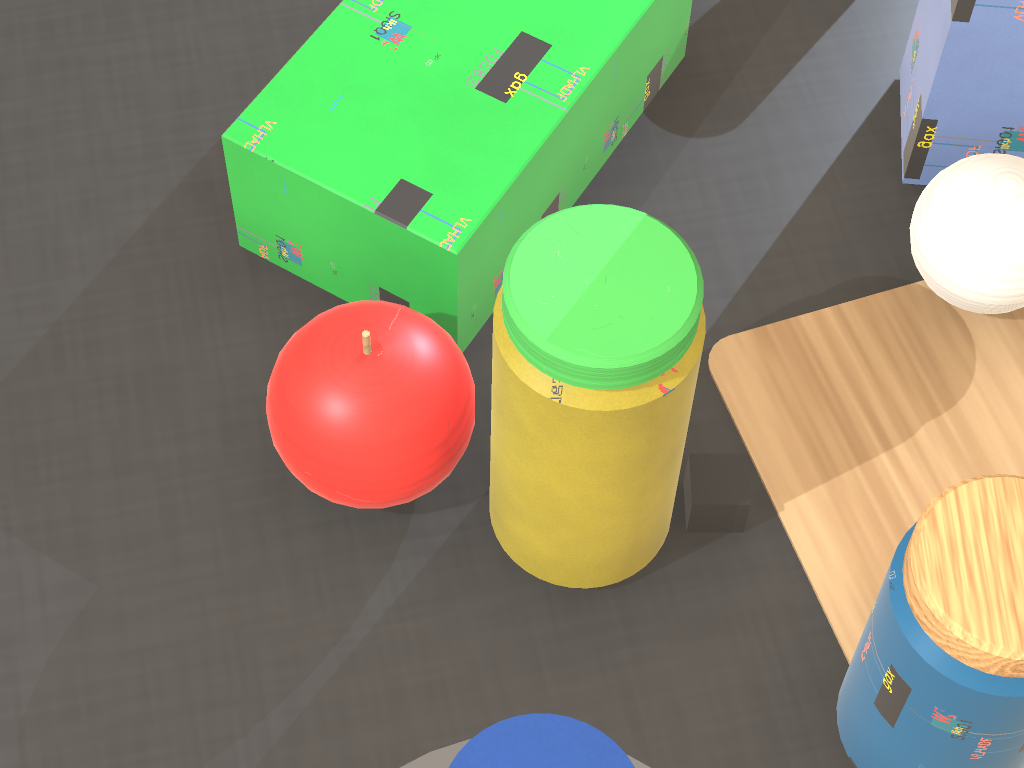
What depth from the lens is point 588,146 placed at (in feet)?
2.318

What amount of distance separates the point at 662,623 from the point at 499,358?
12.9 centimetres

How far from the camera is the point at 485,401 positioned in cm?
67.8

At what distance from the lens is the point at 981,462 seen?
2.186 feet

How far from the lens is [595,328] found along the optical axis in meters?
0.530

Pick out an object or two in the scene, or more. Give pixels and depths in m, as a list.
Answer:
- jar [592, 392]: 0.538 m

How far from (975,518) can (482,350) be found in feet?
0.723

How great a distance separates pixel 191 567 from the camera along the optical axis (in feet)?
2.101

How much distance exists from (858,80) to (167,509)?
0.319 metres

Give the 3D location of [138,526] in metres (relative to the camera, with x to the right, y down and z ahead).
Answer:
(-0.125, 0.048, 0.648)

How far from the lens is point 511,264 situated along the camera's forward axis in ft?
1.774

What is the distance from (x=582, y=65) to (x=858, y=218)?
0.125 metres

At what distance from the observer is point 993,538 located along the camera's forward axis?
0.519 metres

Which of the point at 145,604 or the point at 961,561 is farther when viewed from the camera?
the point at 145,604

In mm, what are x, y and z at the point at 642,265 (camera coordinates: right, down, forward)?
(37, -33, 541)

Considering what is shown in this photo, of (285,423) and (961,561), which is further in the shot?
(285,423)

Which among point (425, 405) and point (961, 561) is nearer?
point (961, 561)

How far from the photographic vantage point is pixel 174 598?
2.081ft
